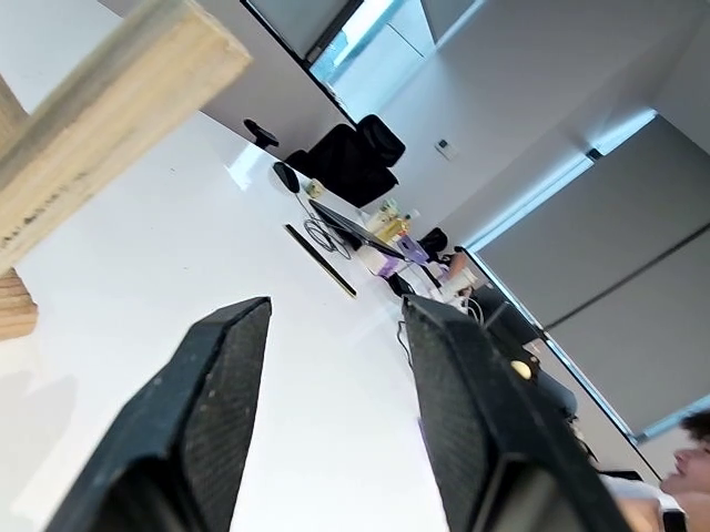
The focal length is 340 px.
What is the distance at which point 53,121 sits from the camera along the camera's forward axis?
0.399 ft

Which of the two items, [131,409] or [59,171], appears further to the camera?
[59,171]

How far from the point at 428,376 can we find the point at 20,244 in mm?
192

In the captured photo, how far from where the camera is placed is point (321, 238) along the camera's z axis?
75.2 cm

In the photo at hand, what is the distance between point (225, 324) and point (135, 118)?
105 millimetres

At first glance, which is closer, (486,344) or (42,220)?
(486,344)

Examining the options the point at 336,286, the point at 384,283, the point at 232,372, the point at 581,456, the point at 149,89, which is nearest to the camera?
the point at 581,456

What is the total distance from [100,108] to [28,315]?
155 mm

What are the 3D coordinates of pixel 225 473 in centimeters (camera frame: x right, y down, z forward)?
(-2.5, 3.8, 6.9)

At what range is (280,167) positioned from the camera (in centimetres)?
83.2

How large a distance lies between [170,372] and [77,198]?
0.438 feet

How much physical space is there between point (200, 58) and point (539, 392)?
14.5 cm

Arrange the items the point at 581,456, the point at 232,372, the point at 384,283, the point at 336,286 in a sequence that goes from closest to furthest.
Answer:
the point at 581,456, the point at 232,372, the point at 336,286, the point at 384,283

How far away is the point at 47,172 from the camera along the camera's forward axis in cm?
13.2

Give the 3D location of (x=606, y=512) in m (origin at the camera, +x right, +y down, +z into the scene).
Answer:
(0.034, 0.030, 0.044)

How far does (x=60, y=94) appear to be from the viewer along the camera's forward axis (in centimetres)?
12.0

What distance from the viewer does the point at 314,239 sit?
0.720 m

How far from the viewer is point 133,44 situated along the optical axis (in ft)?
0.368

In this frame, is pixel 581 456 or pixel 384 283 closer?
pixel 581 456

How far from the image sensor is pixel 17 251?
0.157m

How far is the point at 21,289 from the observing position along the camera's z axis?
204 millimetres

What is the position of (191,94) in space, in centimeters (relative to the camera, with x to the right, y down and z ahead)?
(-6.0, -7.3, 13.0)

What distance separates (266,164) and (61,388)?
2.302 ft
